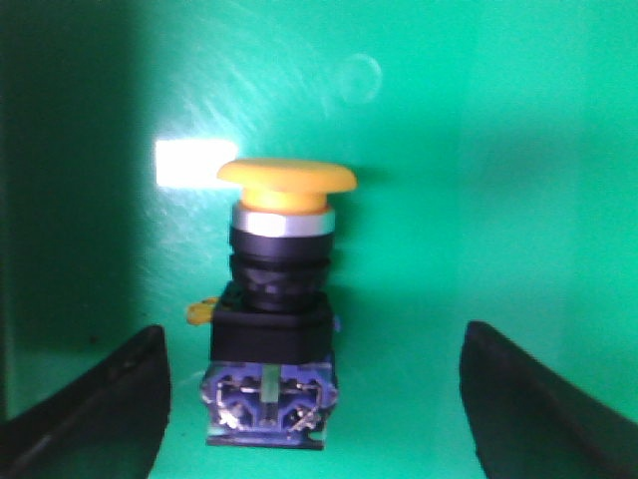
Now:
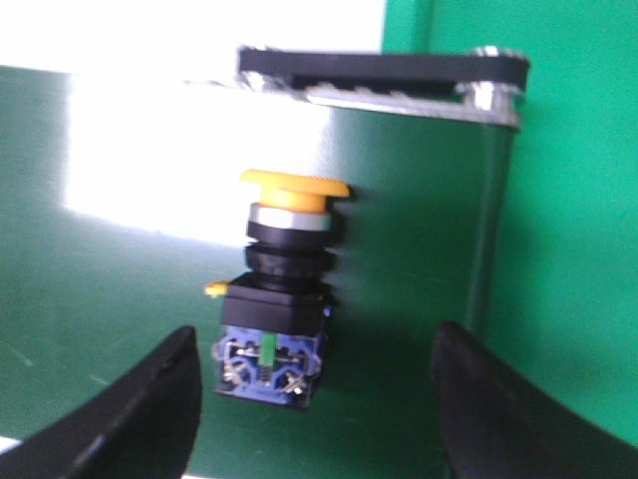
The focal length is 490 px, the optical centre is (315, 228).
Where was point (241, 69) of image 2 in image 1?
out of view
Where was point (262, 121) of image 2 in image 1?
out of view
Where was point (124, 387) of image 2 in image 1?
on the gripper
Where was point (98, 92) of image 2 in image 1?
out of view
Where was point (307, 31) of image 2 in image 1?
out of view
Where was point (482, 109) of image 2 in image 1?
out of view
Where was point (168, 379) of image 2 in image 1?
on the gripper
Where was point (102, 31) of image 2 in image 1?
out of view
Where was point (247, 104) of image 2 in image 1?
out of view
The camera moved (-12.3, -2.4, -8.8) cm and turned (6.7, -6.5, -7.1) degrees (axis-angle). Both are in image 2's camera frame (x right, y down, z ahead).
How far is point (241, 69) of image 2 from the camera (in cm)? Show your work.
Same point in image 1: out of view, so can't triangulate
Estimated depth ≈ 21.7 cm
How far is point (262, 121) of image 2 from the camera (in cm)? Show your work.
Same point in image 1: out of view, so can't triangulate
Estimated depth ≈ 18.6 cm
